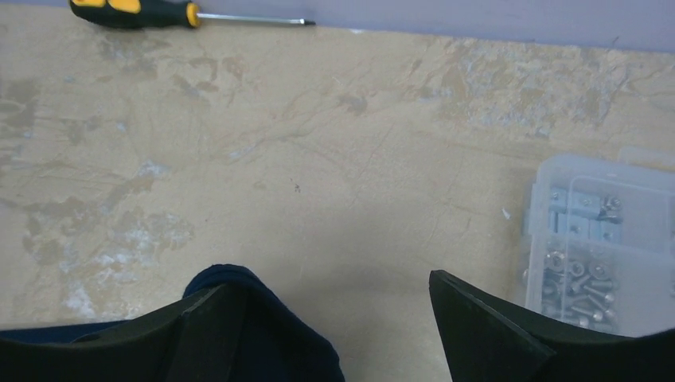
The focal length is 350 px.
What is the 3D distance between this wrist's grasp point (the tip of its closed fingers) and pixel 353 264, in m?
0.086

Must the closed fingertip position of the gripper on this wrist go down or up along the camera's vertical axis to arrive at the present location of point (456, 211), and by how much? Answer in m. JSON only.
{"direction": "up", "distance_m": 0.025}

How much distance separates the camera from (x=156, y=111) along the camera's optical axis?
0.271m

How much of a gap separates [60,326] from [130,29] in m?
0.240

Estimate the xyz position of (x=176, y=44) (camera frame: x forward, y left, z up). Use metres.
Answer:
(0.289, 0.141, 0.127)

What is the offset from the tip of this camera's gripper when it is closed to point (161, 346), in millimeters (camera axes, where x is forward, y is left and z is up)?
(-71, 38, 3)

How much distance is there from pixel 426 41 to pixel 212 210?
0.212 meters

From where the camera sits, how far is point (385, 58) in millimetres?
275

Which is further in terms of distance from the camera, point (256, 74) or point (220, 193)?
point (256, 74)

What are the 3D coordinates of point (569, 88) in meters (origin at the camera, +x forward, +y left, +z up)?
(0.259, -0.171, 0.081)

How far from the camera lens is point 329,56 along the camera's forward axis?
278 millimetres

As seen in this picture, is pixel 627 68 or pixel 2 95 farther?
pixel 2 95

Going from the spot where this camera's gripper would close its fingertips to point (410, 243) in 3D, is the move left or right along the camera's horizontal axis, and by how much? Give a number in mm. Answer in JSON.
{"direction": "right", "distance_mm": 47}

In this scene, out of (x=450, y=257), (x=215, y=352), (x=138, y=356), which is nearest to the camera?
(x=138, y=356)

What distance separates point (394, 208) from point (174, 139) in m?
0.174

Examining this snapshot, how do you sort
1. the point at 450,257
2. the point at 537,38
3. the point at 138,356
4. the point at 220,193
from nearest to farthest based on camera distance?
the point at 138,356 < the point at 450,257 < the point at 220,193 < the point at 537,38

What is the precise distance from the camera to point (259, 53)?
11.10 inches

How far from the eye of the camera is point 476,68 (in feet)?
0.881

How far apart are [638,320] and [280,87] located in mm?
286

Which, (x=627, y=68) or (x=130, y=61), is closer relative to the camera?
(x=627, y=68)

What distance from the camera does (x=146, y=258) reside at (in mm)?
239

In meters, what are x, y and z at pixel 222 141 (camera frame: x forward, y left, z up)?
(0.261, 0.092, 0.041)

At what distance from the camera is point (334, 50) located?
280 millimetres

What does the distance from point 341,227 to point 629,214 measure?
18.7cm

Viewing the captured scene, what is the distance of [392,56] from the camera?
0.275 m

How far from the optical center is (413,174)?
24.6 centimetres

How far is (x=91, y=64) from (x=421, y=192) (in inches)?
11.46
